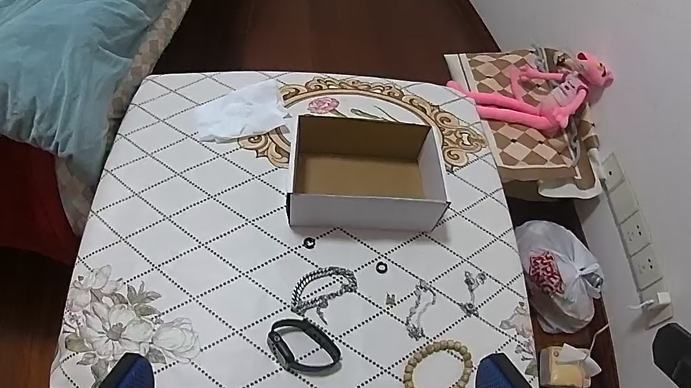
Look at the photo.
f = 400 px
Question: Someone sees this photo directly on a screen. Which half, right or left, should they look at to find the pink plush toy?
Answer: right

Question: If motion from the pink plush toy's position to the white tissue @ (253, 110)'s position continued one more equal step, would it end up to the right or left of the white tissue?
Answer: left

